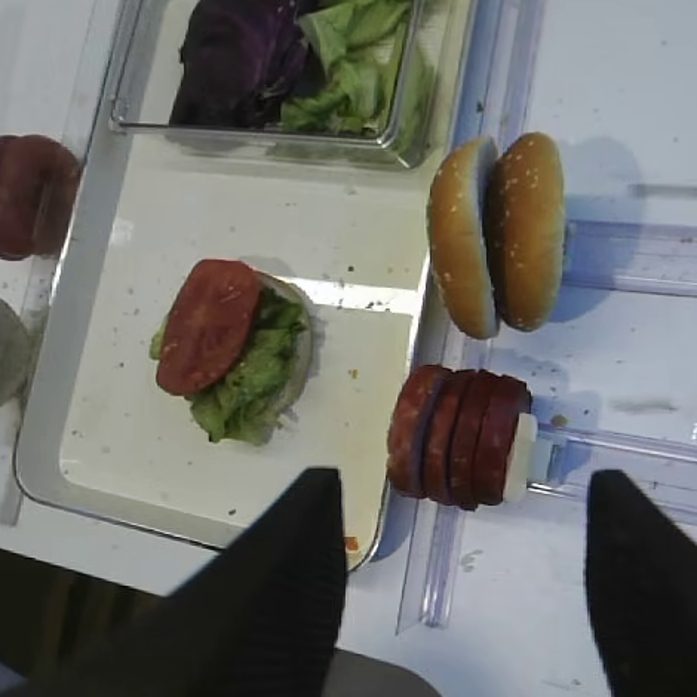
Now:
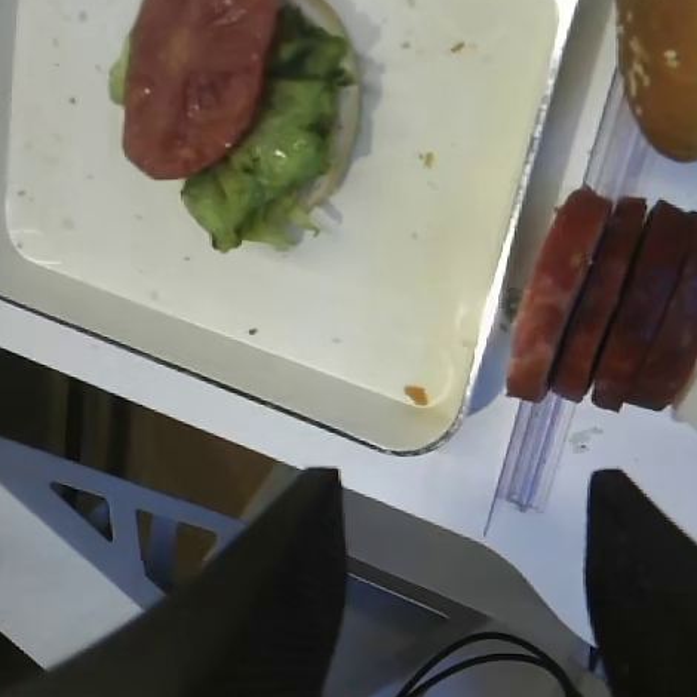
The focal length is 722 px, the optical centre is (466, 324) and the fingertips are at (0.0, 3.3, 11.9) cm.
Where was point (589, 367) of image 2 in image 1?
[442, 466]
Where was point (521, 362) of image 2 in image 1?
[394, 455]
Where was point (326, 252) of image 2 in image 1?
[288, 444]
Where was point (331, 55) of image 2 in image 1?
[292, 314]
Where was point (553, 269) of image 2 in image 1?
[408, 397]
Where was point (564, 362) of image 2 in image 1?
[426, 464]
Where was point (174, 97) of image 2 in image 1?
[192, 344]
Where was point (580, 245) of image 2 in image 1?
[424, 383]
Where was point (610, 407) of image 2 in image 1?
[466, 502]
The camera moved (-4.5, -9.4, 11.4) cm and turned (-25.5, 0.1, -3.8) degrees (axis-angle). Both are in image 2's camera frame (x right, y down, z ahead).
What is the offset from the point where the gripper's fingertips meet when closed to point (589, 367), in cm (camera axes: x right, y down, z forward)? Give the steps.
In image 1: (442, 466)
Lens distortion: small
Corrected for the turn = (442, 466) rotated by (25.5, -0.1, 3.8) degrees = (442, 137)
Parallax in y = 137 − 367 = -230 px
Pixels from centre = 137 − 324 = -187 px
Depth = (focal length × move down − pixels from centre × move ahead) / parallax = (722 × (-9.4) − (-187) × 11.4) / (-230) = (-6786.8 − (-2131.8)) / (-230) = -4655 / (-230) = 20.2 cm
Right of the camera = (x − centre x) × depth / focal length = (589 − 466) × 20.2 / 722 = 3.4 cm
Down from the camera = (y − centre y) × depth / focal length = (367 − 324) × 20.2 / 722 = 1.2 cm
From the fingertips = (right, down, depth) − fingertips = (3.4, 1.2, 20.2) − (0.0, 3.3, 11.9) = (3.4, -2.1, 8.3) cm
If I closed now, would that point be between the fingertips? no
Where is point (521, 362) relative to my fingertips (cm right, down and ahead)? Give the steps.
In image 1: (394, 455)
Lens distortion: small
Corrected for the turn = (394, 455) rotated by (25.5, -0.1, 3.8) degrees = (393, 123)
Parallax in y = 123 − 362 = -239 px
Pixels from centre = 123 − 324 = -201 px
Depth = (focal length × move down − pixels from centre × move ahead) / parallax = (722 × (-9.4) − (-201) × 11.4) / (-239) = (-6786.8 − (-2291.4)) / (-239) = -4495.4 / (-239) = 18.8 cm
Right of the camera = (x − centre x) × depth / focal length = (521 − 466) × 18.8 / 722 = 1.4 cm
Down from the camera = (y − centre y) × depth / focal length = (362 − 324) × 18.8 / 722 = 1.0 cm
From the fingertips = (right, down, depth) − fingertips = (1.4, 1.0, 18.8) − (0.0, 3.3, 11.9) = (1.4, -2.3, 6.9) cm
If I closed now, would that point be between the fingertips? no
